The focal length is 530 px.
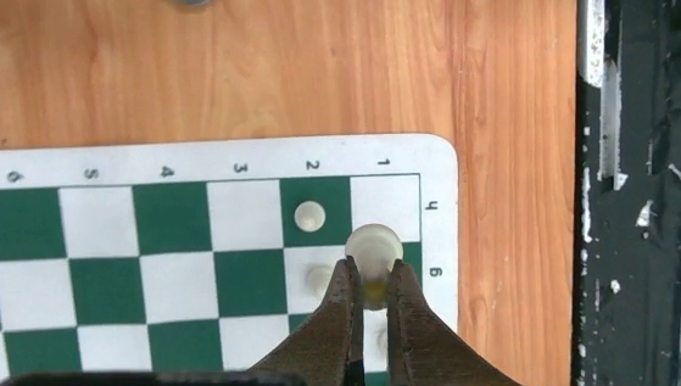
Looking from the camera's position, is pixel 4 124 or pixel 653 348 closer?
pixel 4 124

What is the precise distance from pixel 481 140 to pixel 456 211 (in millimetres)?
41

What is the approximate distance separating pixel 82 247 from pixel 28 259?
0.090 feet

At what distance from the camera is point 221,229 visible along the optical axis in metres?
0.282

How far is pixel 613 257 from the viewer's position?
0.960ft

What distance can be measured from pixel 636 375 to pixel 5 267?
35.9cm

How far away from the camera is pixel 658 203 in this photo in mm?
289

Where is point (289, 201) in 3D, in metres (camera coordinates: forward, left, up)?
(0.281, 0.026, -0.005)

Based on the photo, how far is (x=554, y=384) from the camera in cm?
30.0

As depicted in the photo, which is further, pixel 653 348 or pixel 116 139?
pixel 653 348

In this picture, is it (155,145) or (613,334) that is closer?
(155,145)

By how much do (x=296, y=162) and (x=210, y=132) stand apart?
0.152ft

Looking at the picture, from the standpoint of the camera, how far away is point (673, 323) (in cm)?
29.9

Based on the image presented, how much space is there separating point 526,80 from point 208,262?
0.642 ft

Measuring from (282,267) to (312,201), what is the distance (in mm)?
39

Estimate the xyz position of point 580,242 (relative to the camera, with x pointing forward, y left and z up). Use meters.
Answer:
(0.292, -0.138, -0.029)

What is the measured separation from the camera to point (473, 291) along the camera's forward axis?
292mm

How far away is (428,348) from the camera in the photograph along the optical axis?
8.4cm

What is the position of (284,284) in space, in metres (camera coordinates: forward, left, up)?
(0.287, 0.030, -0.049)

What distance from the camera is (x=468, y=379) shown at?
0.072 m

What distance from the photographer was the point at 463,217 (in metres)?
0.287
